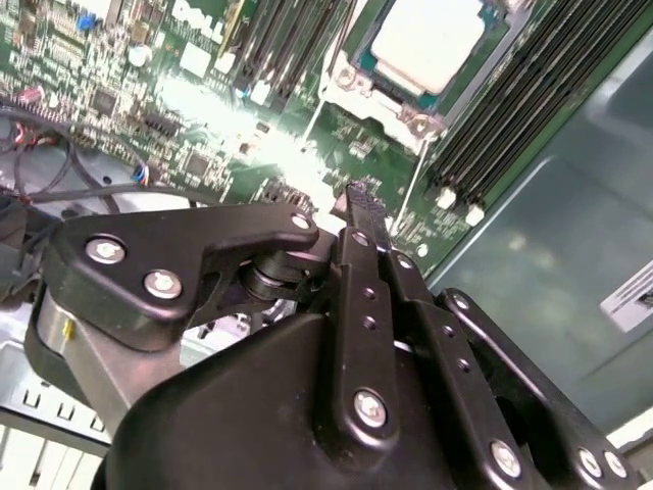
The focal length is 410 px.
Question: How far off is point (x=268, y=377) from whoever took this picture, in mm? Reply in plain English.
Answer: Around 68 mm.

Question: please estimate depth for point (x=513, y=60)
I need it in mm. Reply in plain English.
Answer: 201 mm.

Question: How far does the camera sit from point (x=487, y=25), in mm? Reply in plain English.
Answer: Roughly 190 mm.

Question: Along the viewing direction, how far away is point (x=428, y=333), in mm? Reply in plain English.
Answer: Maybe 91 mm.

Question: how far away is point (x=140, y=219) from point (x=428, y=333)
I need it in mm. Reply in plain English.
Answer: Around 66 mm.

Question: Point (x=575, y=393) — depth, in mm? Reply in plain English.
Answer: Close to 144 mm.

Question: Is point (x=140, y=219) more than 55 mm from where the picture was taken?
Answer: Yes

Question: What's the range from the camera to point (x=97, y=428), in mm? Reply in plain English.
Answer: About 231 mm.

